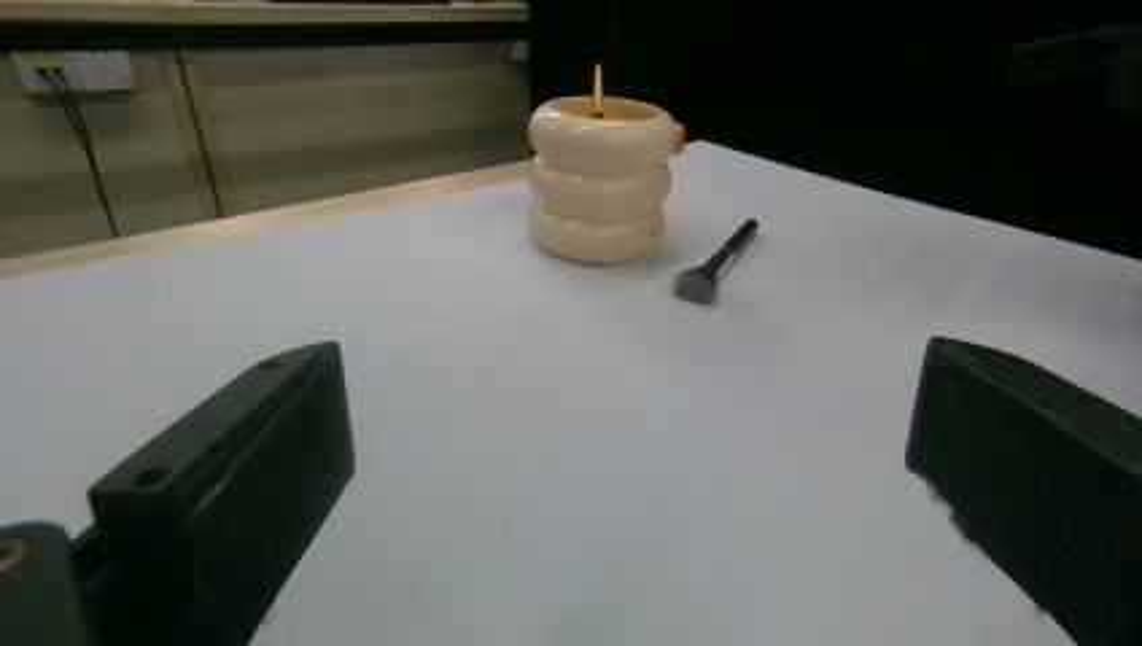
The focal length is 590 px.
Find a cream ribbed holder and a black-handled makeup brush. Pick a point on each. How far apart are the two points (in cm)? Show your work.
Cream ribbed holder: pixel (601, 170), depth ≈ 37.6 cm
Black-handled makeup brush: pixel (696, 283), depth ≈ 37.3 cm
Difference in the image plane ≈ 9.4 cm
Depth difference = 37.6 - 37.3 = 0.3 cm
Distance = √(difference in the image plane² + depth difference²) = √(9.4² + 0.3²) = 9.4 cm
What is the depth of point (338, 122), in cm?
151.3
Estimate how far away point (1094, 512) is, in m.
0.063
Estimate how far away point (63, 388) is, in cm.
26.8
